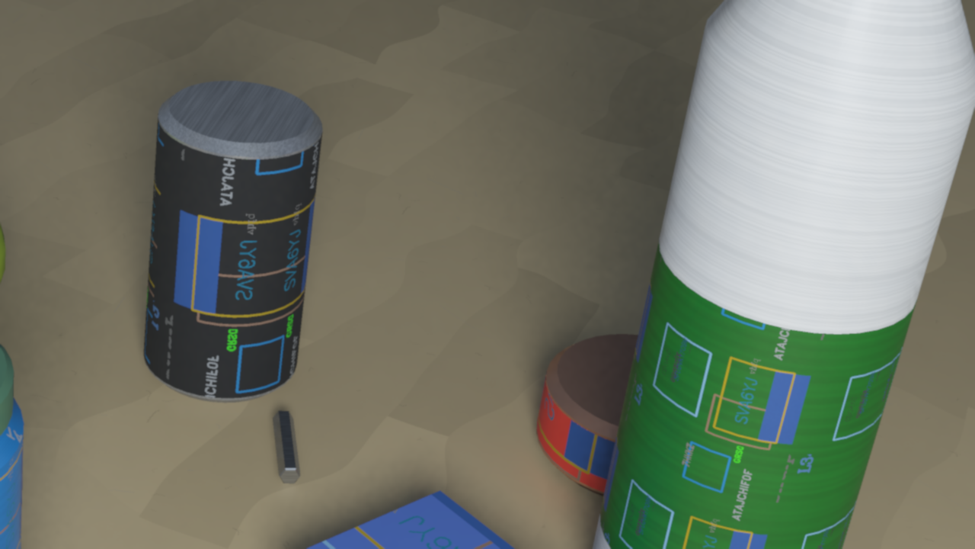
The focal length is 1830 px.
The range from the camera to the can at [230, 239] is 72.8 centimeters.
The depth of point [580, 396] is 75.0 centimeters.
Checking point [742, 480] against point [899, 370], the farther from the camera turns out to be point [899, 370].
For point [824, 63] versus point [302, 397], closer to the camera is point [824, 63].
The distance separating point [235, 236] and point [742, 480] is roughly 23.5 centimeters.
